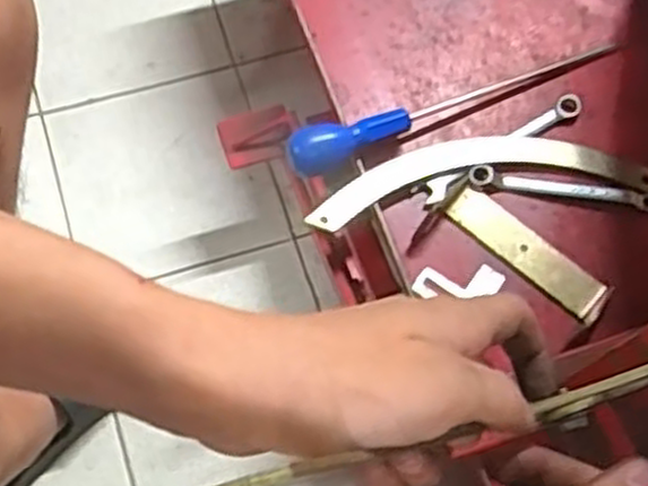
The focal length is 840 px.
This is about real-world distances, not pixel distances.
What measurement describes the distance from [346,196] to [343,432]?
1.208 feet

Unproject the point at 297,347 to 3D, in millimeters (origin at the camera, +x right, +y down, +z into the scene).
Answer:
(-8, 31, 254)

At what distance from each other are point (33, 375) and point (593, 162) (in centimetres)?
47.8

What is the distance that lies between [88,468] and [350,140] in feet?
1.18

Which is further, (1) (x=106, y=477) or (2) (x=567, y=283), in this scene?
(1) (x=106, y=477)

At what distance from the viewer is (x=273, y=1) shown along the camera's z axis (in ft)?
2.87

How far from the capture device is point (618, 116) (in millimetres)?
645

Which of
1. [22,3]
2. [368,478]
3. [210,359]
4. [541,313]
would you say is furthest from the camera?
[541,313]

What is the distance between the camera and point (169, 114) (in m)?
0.83

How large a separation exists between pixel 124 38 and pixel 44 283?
25.85 inches

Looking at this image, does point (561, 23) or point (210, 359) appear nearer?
point (210, 359)

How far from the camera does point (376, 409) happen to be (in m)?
0.25

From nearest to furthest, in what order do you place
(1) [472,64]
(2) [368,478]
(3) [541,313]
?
1. (2) [368,478]
2. (3) [541,313]
3. (1) [472,64]

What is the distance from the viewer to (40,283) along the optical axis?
0.800 feet

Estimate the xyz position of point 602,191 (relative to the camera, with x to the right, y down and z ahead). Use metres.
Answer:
(0.200, -0.037, 0.618)

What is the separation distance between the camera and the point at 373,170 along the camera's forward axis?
61.1 centimetres

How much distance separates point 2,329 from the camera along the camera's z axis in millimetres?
246

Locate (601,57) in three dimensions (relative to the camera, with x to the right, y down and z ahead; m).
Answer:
(0.213, -0.143, 0.661)

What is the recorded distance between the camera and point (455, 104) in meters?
0.64

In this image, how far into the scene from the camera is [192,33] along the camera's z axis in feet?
2.81

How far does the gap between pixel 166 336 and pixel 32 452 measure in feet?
1.54

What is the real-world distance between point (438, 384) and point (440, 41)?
0.46 metres
